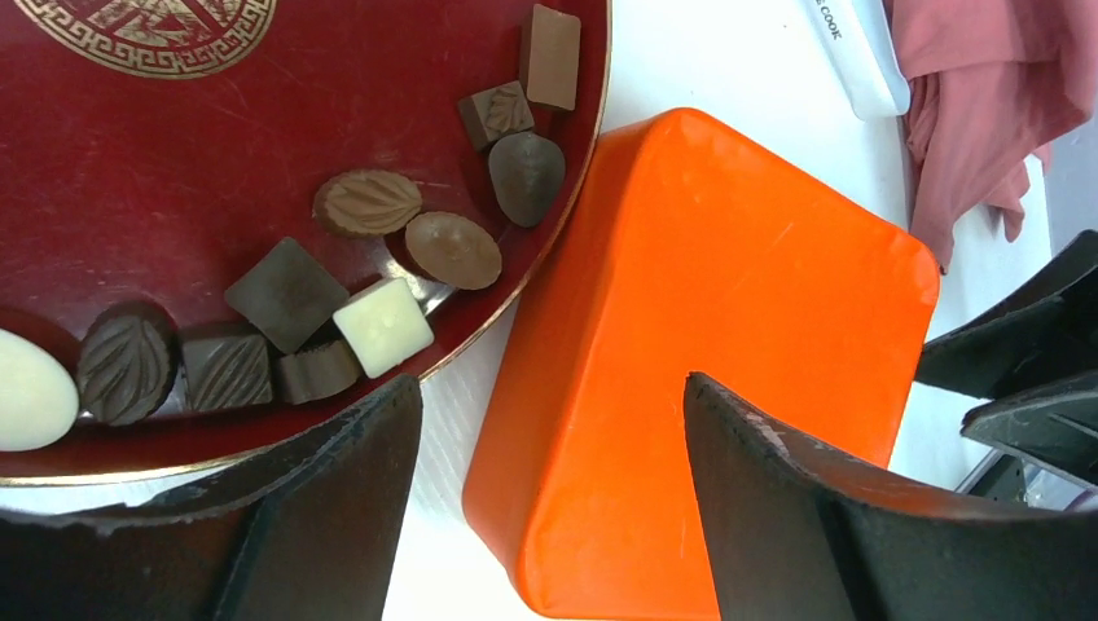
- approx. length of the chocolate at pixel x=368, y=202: 1.4 inches
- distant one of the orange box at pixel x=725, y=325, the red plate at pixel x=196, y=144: the orange box
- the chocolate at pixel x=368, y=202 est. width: 0.9 inches
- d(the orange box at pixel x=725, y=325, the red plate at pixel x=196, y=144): 7.5 inches
